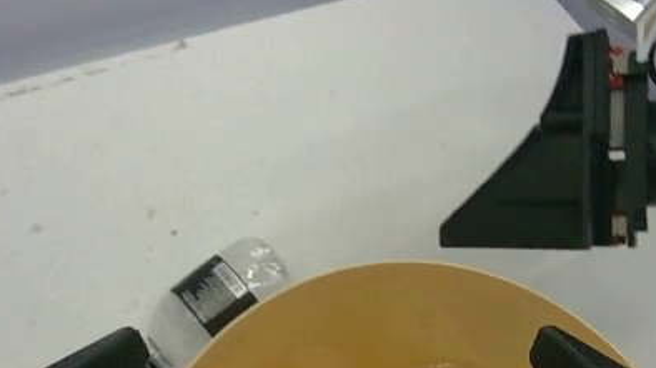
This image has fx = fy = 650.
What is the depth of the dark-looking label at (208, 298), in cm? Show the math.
True span ~ 3.9 cm
Endpoints: (193, 312), (237, 276)
Span in pixels = sqrt((237 - 193)**2 + (312 - 276)**2) = 57 px
Depth = focal length * true span / span in pixels = 650 * 3.9 / 57 = 44.5 cm
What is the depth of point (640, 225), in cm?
32.0
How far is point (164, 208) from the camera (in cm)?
55.2
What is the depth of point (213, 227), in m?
0.552
